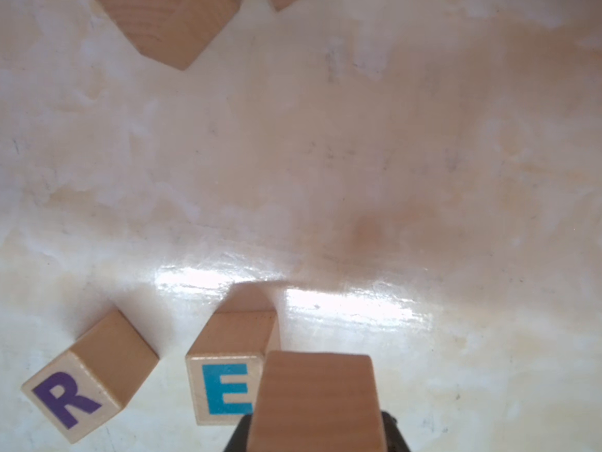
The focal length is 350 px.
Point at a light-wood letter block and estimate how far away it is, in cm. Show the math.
Position in the image: (317, 446)
Edge pixels: (247, 444), (387, 451)
Apparent size = sqrt((387 - 247)^2 + (451 - 444)^2) = 140 px
Physical size ≈ 2.9 cm
Depth = focal length * physical size / apparent size = 350 * 2.9 / 140 = 7.2 cm
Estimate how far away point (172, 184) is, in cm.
13.9
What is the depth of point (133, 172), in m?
0.138
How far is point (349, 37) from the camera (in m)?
0.123
